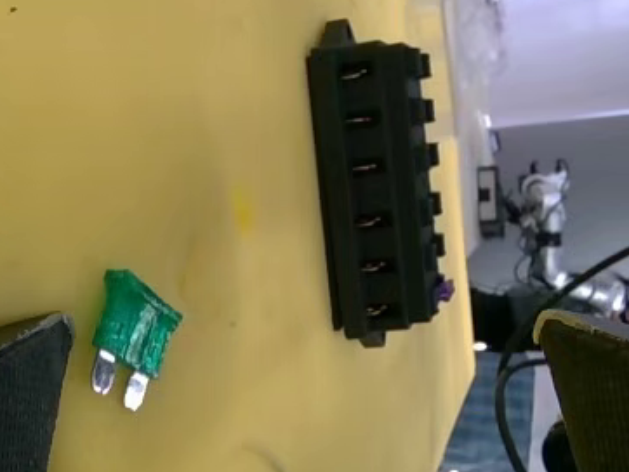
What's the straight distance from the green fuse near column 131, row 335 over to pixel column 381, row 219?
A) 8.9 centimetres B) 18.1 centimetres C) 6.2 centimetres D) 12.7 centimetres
D) 12.7 centimetres
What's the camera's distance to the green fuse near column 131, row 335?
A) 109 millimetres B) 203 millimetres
A) 109 millimetres
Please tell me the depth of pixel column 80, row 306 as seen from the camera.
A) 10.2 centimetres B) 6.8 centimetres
A) 10.2 centimetres
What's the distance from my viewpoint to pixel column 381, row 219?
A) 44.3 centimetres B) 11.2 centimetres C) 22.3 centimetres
C) 22.3 centimetres
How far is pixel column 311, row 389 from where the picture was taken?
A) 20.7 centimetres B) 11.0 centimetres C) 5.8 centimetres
A) 20.7 centimetres
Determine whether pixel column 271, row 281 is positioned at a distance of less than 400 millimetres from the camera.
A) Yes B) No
A) Yes
